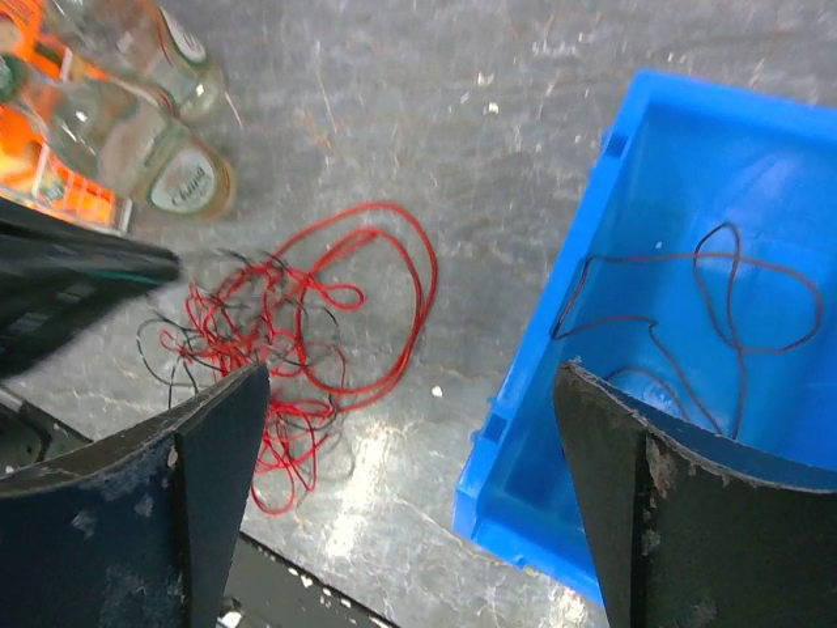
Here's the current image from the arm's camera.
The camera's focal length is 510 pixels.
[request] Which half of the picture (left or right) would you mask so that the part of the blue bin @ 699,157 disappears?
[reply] right
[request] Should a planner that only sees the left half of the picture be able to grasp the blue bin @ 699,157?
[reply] no
